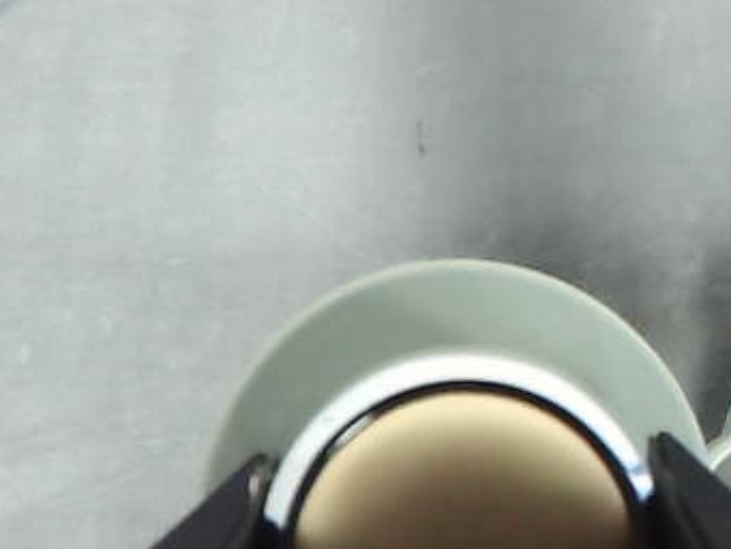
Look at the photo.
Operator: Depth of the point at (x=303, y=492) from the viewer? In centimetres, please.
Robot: 10.7 centimetres
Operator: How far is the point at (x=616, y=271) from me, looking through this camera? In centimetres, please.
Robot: 41.5 centimetres
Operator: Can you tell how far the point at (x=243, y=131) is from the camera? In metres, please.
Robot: 0.449 metres
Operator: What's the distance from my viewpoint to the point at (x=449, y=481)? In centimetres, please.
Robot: 10.3 centimetres
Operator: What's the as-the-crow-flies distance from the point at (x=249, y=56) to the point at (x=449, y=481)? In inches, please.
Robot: 14.8 inches
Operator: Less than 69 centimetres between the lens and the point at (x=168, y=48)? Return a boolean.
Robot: true
